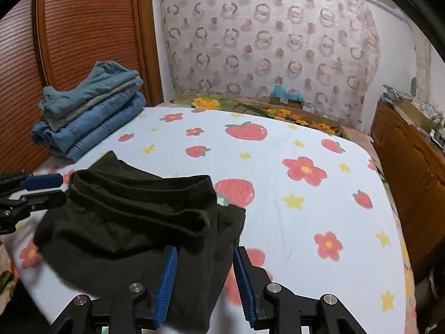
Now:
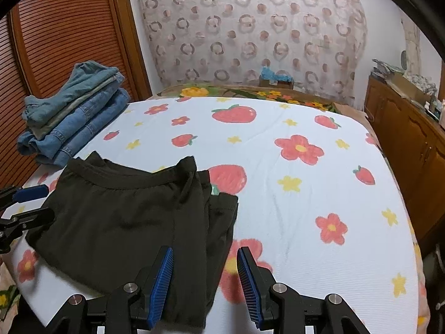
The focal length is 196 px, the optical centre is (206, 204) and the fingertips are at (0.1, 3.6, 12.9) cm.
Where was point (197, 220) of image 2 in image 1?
[209, 227]
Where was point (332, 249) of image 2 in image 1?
[328, 264]
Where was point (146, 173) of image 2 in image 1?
[159, 179]
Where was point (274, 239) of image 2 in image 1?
[276, 251]
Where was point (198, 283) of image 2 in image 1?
[204, 286]
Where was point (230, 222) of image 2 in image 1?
[237, 232]
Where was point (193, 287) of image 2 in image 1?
[201, 290]
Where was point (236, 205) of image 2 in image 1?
[243, 216]
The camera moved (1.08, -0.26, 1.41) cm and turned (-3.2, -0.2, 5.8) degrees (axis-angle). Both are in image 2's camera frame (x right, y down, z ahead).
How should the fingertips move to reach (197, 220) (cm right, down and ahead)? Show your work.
Match in image 1: (209, 227)
Lens distortion: too large to triangulate
Depth ≈ 14.6 cm
Right of the camera = (x − centre x) × depth ÷ focal length = (197 − 206) × 14.6 ÷ 196 = -0.7 cm
Down from the camera = (y − centre y) × depth ÷ focal length = (220 − 204) × 14.6 ÷ 196 = 1.2 cm
Offset = (right, down, depth) − fingertips = (-0.7, 1.2, 14.6) − (0.1, 3.6, 12.9) = (-0.8, -2.4, 1.7) cm
Between the fingers? no
